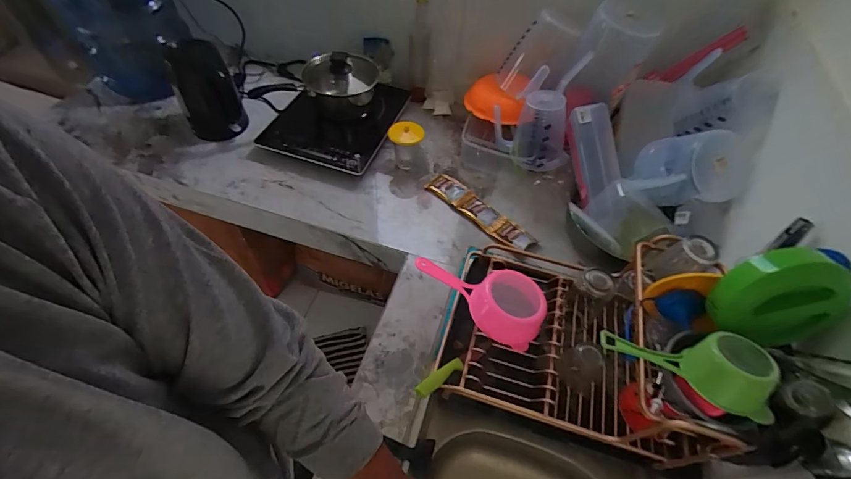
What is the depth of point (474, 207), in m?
0.902
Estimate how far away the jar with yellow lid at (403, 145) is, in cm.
96.7
